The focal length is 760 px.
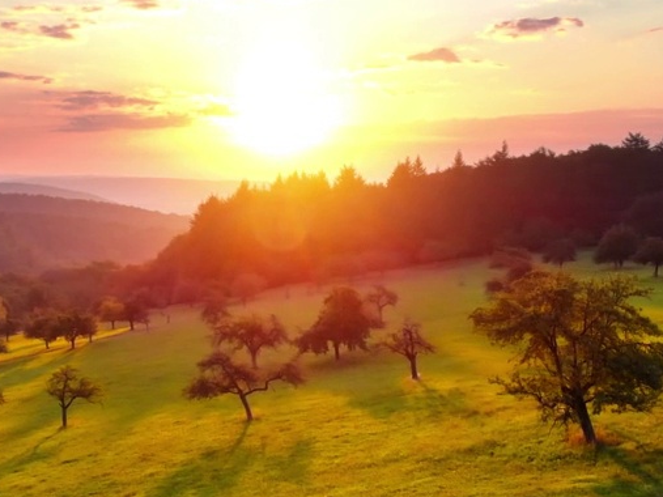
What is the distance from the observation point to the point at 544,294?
4076cm

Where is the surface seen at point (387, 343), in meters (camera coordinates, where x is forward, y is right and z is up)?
(73.38, 5.24, -9.43)

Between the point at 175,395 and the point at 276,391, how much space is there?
10270mm

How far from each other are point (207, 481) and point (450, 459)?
13925 mm

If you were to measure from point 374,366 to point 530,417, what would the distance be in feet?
97.1

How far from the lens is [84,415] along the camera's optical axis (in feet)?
220

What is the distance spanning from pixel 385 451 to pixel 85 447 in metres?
23.5

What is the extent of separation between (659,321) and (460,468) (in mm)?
45867

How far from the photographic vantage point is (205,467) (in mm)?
45712

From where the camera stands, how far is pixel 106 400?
72.9 m

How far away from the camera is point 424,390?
5916cm

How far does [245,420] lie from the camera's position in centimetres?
5869

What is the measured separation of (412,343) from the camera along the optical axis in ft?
218

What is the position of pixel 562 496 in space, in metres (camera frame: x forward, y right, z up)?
(32.86, 9.99, -10.89)

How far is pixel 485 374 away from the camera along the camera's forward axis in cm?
6319

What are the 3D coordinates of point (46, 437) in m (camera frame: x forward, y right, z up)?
(59.04, -23.29, -15.48)

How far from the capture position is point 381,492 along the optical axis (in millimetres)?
36650
